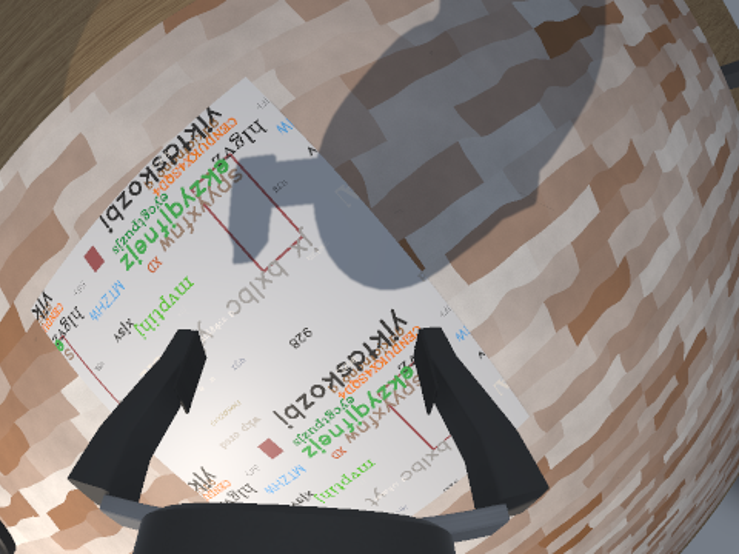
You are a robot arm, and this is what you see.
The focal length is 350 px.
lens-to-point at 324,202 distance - 19.0 centimetres
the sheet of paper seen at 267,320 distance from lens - 19.4 centimetres
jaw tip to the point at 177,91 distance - 16.4 centimetres
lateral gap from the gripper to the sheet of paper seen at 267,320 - 2.5 centimetres to the left
